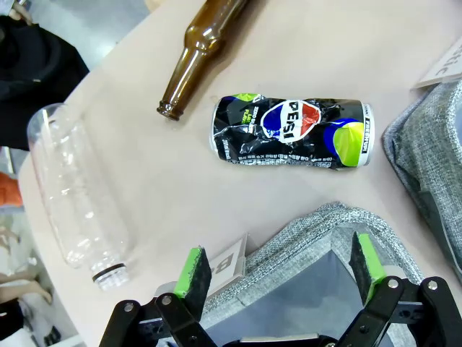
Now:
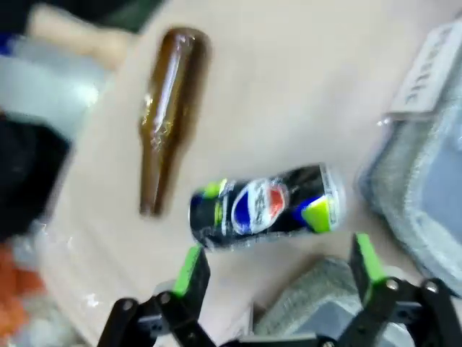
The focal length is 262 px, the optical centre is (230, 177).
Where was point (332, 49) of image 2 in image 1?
[381, 21]
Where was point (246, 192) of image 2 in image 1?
[280, 106]
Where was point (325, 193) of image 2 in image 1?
[364, 118]
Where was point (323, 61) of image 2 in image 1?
[372, 27]
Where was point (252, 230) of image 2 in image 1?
[280, 138]
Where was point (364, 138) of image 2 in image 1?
[398, 99]
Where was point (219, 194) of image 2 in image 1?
[253, 100]
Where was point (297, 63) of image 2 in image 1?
[348, 22]
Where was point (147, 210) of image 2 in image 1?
[167, 111]
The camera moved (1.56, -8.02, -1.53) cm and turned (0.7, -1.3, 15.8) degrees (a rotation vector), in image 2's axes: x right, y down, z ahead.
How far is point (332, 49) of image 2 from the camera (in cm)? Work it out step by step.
Match in image 1: (381, 21)
Lens distortion: too large to triangulate
Depth by eye ≈ 23.7 cm
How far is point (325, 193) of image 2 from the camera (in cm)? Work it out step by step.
Match in image 1: (364, 118)
Lens distortion: too large to triangulate
Depth by eye ≈ 18.8 cm
